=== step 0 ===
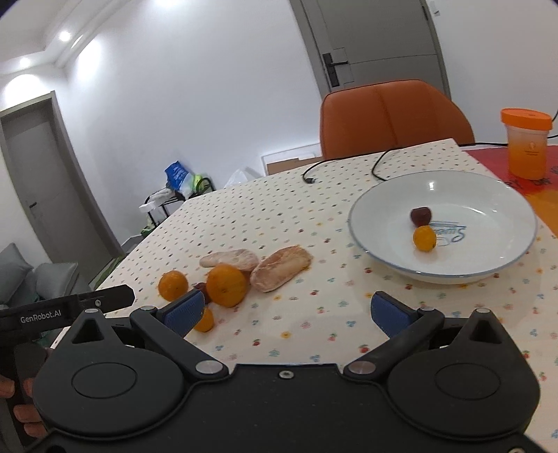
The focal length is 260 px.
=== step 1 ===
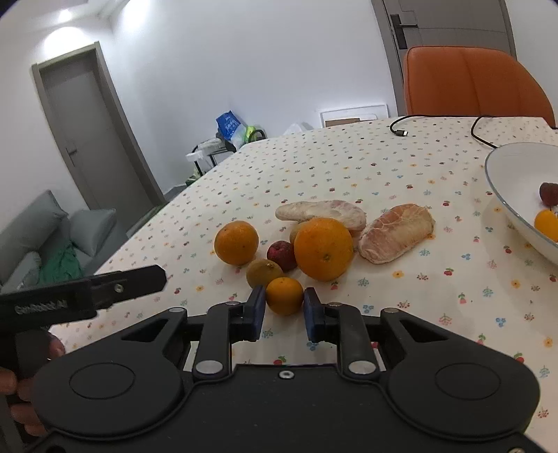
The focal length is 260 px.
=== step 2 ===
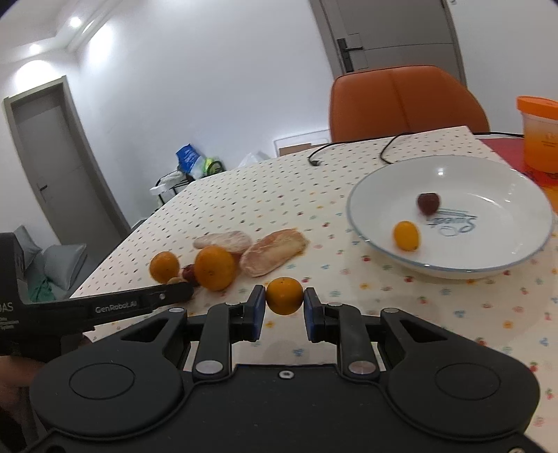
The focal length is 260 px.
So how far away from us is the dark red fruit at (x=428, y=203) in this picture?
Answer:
0.24m
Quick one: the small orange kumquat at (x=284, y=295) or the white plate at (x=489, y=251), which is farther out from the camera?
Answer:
The white plate
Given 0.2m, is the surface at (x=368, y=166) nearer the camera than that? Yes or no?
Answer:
No
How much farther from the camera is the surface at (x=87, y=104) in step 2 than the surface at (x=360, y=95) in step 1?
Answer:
0.41m
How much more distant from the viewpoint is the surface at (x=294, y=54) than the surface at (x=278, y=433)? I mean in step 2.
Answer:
1.37m
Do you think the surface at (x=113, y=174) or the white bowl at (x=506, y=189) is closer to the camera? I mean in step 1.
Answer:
The white bowl at (x=506, y=189)
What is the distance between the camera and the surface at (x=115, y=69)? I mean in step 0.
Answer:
1.58m
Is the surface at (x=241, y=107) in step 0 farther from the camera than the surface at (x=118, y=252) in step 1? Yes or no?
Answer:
Yes
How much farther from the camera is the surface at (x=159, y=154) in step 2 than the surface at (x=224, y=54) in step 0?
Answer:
0.61m
